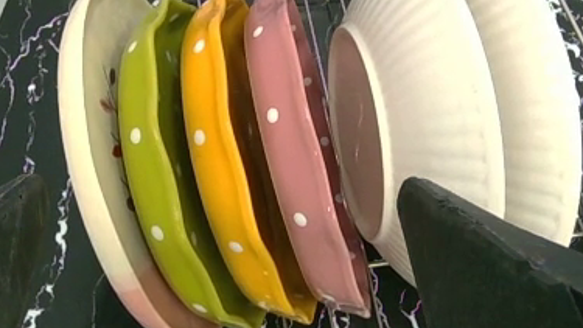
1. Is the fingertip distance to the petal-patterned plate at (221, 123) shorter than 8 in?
yes
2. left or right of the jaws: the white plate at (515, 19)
right
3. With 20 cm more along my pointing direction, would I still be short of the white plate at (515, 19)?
no
